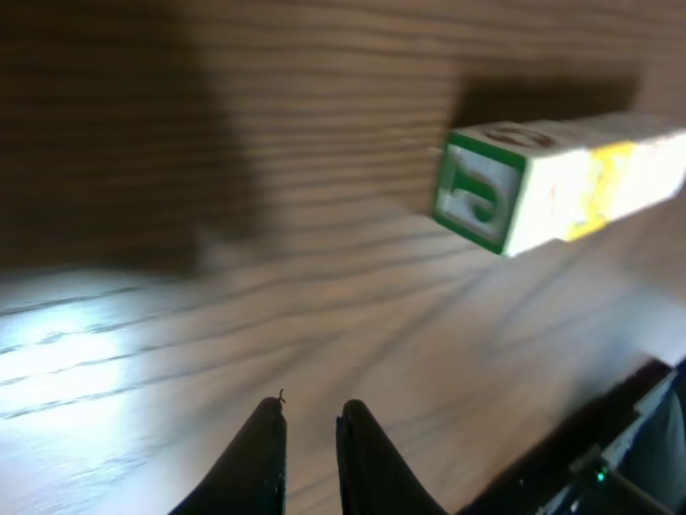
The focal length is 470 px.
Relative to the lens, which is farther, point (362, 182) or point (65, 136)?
point (362, 182)

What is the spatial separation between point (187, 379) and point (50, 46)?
3.25 inches

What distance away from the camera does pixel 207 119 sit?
0.308 feet

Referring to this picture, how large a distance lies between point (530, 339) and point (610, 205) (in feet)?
0.377

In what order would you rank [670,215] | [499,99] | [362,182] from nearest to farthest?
[362,182] → [499,99] → [670,215]

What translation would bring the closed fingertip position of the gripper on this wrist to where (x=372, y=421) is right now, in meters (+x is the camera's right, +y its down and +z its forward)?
(0.013, -0.005, -0.013)

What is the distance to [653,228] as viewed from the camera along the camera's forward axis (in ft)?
1.028

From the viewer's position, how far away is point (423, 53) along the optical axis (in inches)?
4.86

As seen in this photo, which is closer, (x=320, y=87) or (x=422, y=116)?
(x=320, y=87)

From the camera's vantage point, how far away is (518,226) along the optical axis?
131 millimetres

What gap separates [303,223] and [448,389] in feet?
0.450

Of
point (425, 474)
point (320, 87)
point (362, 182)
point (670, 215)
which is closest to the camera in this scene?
point (320, 87)

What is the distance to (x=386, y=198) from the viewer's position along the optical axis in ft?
0.455

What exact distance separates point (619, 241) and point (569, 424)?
196 millimetres

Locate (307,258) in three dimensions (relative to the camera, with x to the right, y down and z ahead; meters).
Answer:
(-0.010, 0.000, 0.128)

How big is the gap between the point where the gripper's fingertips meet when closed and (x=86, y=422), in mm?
55

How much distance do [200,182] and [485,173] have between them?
0.259 feet

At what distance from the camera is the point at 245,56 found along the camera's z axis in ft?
0.306

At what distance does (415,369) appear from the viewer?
0.195 meters

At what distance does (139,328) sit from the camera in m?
0.104

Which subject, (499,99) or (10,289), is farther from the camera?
(499,99)

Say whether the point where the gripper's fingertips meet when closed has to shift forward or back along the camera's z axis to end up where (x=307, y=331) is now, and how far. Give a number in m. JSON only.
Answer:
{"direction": "forward", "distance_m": 0.047}

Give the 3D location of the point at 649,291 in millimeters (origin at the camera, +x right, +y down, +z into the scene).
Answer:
(238, 26, 375)

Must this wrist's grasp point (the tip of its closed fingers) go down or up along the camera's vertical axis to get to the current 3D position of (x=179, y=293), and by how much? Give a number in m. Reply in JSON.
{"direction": "up", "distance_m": 0.025}

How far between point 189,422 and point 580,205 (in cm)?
13.6

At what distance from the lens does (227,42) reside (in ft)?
0.295

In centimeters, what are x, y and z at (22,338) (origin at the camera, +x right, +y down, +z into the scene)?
(-6.4, 1.6, 8.8)
